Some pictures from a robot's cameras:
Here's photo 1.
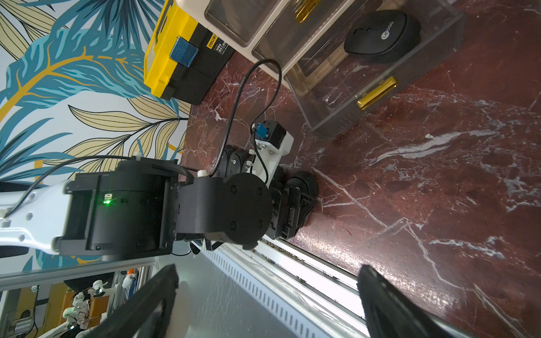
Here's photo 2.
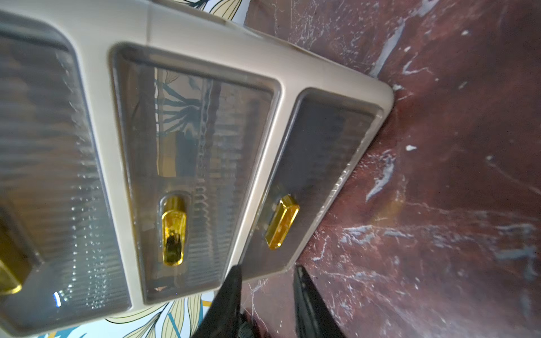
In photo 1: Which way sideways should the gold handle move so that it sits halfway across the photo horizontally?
left
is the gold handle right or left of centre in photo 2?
left
